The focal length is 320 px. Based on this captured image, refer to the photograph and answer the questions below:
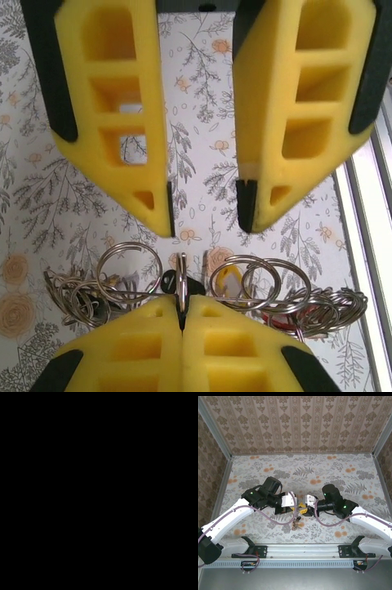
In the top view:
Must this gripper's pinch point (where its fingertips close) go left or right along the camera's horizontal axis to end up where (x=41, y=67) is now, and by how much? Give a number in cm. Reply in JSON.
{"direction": "left", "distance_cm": 2.8}

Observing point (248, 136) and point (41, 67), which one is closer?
point (41, 67)

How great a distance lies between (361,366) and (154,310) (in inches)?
10.04

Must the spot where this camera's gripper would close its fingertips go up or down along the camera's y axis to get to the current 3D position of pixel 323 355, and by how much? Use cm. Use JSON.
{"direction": "down", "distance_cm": 9.7}

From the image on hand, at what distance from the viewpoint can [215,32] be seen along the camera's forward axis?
1.247 ft

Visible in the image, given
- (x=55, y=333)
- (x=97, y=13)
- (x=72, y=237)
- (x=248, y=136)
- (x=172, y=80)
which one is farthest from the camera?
(x=172, y=80)

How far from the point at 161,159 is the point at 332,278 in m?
0.259

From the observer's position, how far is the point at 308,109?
0.072 meters

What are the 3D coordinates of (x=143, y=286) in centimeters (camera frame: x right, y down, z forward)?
(-4.8, 8.3, 28.9)

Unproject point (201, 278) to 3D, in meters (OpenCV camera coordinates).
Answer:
(0.005, 0.075, 0.289)

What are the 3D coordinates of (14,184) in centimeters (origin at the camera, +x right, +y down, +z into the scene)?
(-19.4, -1.2, 32.8)

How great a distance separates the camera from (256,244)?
0.297m

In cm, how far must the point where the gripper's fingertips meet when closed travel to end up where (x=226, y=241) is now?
20.8

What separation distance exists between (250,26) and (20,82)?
378 millimetres

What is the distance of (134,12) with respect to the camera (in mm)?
61

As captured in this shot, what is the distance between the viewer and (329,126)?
0.245 feet

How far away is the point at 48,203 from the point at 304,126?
29.9 cm

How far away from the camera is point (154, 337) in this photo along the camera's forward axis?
69 mm

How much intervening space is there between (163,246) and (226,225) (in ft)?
0.205

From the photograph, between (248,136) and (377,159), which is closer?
(248,136)

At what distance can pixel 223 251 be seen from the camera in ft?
0.971

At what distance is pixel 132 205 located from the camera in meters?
0.079

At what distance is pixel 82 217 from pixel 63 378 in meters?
0.275

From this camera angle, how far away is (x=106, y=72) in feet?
0.214

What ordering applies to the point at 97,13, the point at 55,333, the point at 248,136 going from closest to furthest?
the point at 97,13
the point at 248,136
the point at 55,333

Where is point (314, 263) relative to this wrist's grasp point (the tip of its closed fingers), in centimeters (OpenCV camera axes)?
(11.0, 2.6, 19.6)

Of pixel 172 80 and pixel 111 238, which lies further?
pixel 172 80
